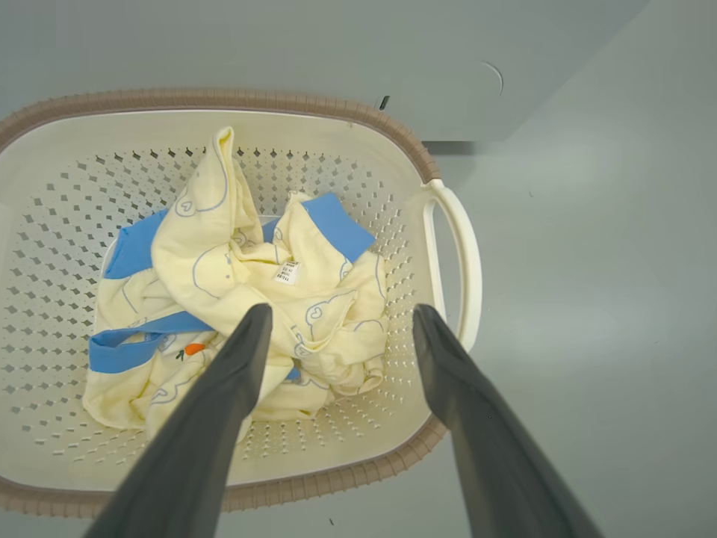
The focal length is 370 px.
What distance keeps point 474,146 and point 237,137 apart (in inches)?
11.49

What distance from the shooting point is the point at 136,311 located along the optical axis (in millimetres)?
290

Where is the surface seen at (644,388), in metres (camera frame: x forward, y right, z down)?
(0.405, 0.309, 0.129)

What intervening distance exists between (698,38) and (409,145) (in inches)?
28.11

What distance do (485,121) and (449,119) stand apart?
3.8cm

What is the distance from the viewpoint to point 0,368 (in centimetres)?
20.2

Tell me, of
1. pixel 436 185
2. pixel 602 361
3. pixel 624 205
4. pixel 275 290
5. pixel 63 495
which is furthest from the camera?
pixel 624 205

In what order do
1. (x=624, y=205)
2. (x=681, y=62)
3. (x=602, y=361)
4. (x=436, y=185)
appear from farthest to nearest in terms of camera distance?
(x=681, y=62)
(x=624, y=205)
(x=602, y=361)
(x=436, y=185)

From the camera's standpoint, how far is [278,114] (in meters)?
0.242

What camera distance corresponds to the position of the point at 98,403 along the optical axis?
25.5 centimetres

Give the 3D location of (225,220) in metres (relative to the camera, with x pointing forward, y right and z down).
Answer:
(0.258, -0.096, -0.034)

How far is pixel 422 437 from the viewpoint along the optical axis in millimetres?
201

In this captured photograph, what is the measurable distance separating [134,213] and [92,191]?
43 millimetres

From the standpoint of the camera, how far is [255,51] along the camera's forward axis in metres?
0.238

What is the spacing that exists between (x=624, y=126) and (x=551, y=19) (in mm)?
349

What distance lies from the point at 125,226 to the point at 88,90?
11.2cm

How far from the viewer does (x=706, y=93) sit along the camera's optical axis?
56.1 cm

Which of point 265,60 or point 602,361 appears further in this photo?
point 602,361

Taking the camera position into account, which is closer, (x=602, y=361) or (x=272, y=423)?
(x=272, y=423)

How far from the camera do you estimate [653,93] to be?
53.3 cm

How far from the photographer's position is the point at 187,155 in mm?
262

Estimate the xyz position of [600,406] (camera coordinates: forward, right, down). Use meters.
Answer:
(0.389, 0.251, 0.144)

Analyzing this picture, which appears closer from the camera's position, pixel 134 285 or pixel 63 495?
pixel 63 495
